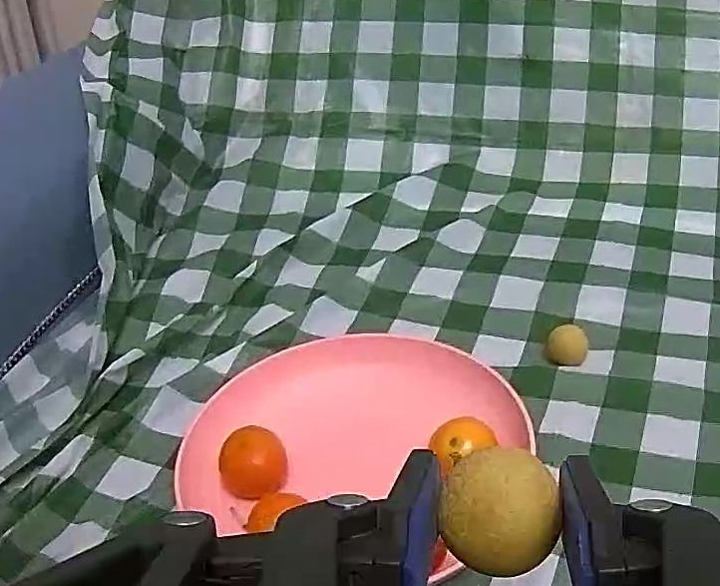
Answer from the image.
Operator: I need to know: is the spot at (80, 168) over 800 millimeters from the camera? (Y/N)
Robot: N
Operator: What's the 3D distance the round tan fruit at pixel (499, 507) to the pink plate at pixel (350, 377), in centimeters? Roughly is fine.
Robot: 34 centimeters
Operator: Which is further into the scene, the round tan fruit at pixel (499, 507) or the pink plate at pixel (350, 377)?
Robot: The pink plate
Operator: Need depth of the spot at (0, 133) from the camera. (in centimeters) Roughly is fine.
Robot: 52 centimeters
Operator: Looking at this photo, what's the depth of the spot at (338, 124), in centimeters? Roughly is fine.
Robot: 69 centimeters
